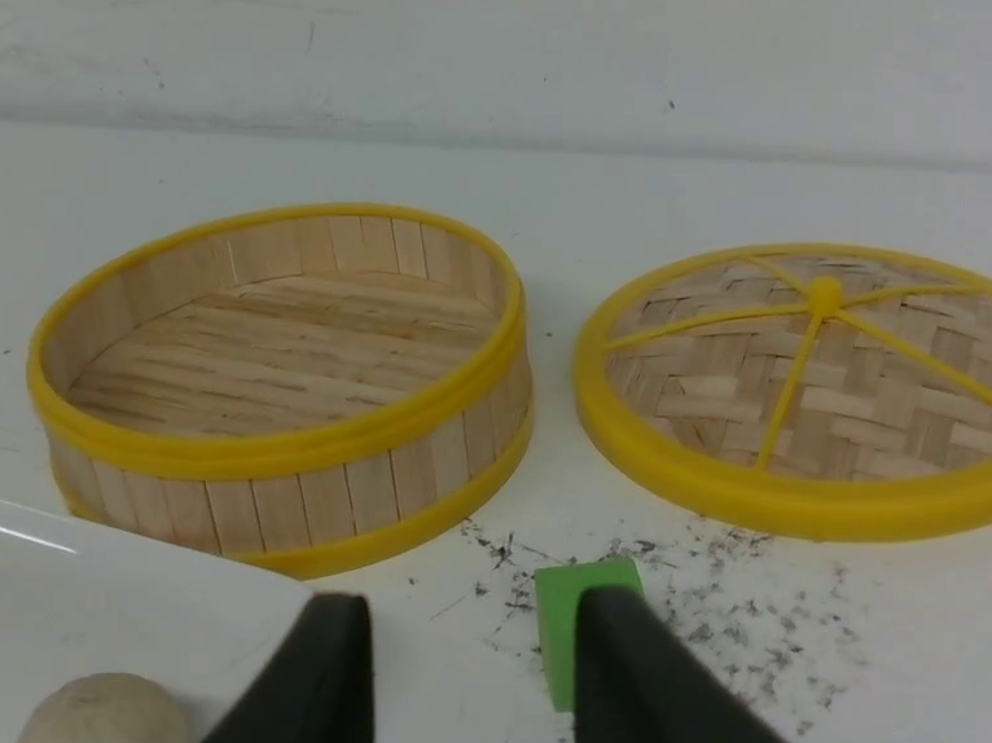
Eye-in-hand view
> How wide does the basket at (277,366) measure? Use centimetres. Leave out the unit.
20
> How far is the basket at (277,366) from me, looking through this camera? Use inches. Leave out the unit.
22
